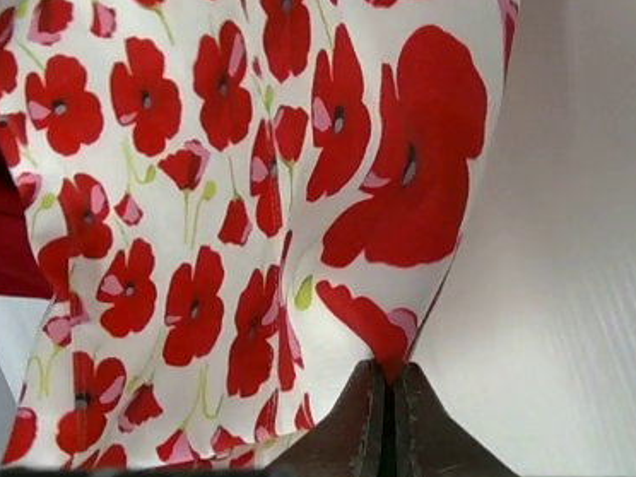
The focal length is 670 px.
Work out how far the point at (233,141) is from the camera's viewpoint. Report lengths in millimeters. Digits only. 355
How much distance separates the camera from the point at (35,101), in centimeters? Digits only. 45.1
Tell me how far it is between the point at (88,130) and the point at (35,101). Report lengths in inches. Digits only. 1.8
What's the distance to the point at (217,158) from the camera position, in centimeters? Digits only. 36.6
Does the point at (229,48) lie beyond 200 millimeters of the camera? yes
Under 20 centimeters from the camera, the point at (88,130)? no
